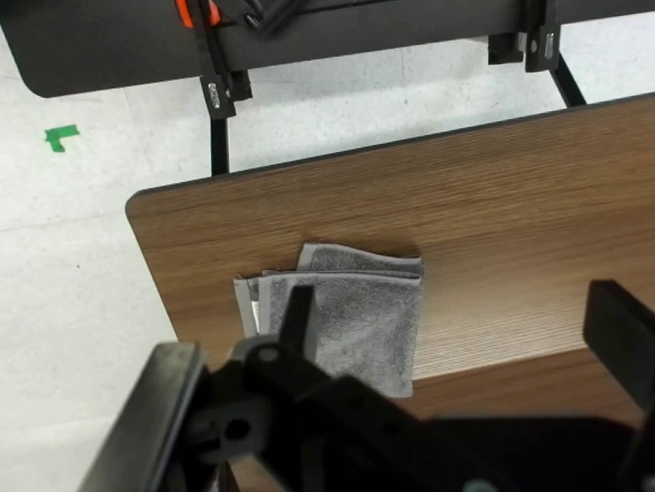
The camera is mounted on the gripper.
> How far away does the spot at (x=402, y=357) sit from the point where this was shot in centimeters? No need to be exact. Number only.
54
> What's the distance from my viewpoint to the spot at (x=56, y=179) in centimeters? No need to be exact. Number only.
123
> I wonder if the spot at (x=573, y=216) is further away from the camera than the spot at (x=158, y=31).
Yes
